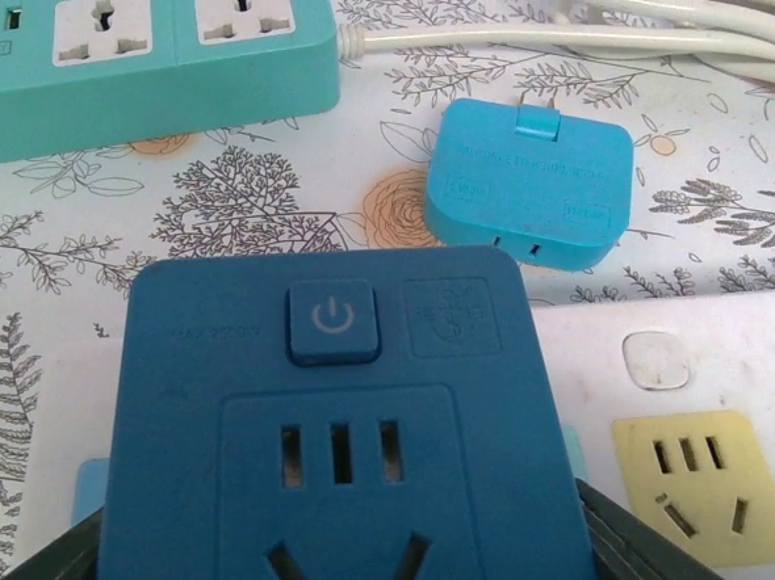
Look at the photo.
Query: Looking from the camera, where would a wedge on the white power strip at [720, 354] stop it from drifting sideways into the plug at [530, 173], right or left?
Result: left
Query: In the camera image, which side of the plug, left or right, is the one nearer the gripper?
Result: left
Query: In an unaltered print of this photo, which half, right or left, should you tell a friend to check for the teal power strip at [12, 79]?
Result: left
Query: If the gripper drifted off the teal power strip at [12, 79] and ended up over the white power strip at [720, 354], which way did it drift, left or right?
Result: right
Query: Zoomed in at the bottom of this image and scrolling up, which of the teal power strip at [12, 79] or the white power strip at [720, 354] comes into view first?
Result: the white power strip
